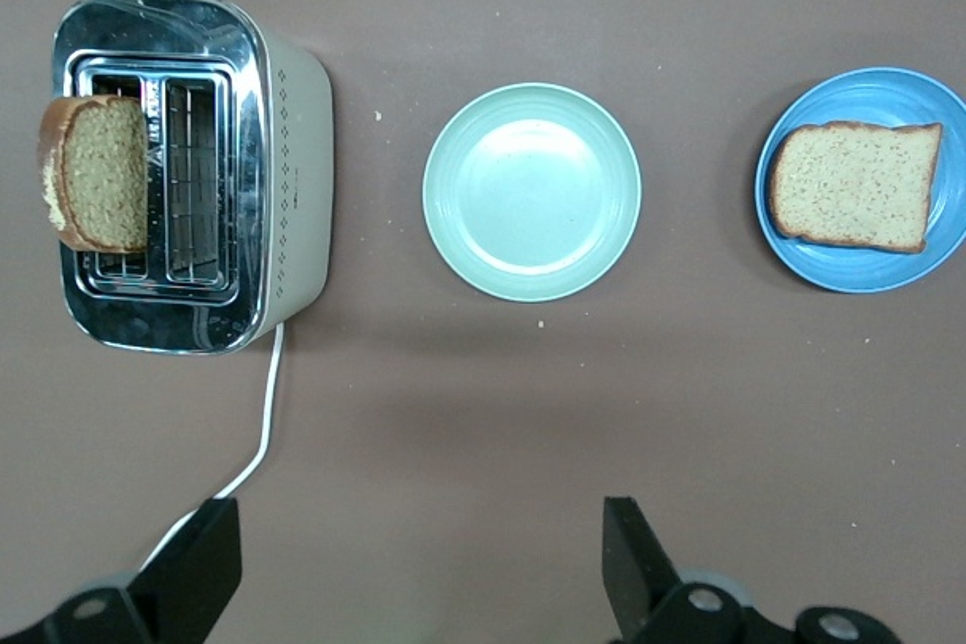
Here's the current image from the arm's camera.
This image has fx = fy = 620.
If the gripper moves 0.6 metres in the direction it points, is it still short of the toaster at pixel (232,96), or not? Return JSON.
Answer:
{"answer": false}
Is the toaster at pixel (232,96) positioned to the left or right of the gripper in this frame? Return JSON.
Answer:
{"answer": "left"}
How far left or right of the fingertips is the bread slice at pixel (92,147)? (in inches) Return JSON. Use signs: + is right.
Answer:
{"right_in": -9.1}
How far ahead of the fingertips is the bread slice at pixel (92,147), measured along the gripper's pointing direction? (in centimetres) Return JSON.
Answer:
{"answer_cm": 24.3}
